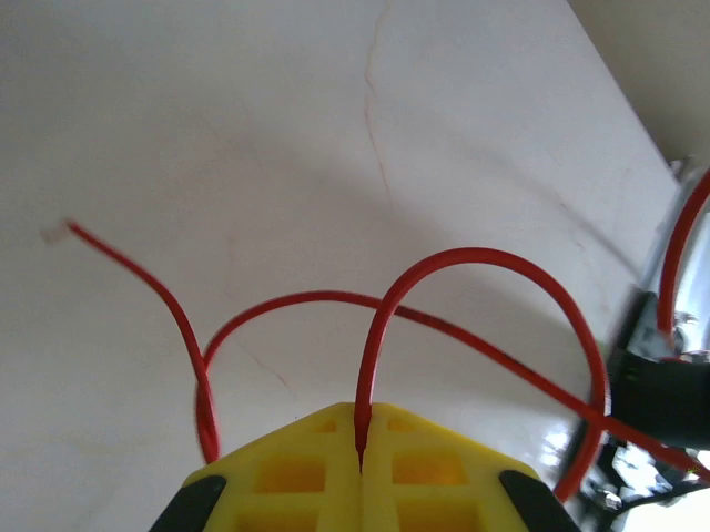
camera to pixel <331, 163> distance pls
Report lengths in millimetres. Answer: About 253 mm from the camera.
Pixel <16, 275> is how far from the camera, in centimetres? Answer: Close to 17.2 cm.
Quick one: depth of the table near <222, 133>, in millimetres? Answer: Looks like 224 mm.
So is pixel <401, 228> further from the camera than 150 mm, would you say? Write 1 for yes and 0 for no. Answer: 1
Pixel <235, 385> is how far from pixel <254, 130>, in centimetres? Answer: I'd say 13.2 cm.
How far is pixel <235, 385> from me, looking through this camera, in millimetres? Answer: It's roughly 207 mm from the lens.
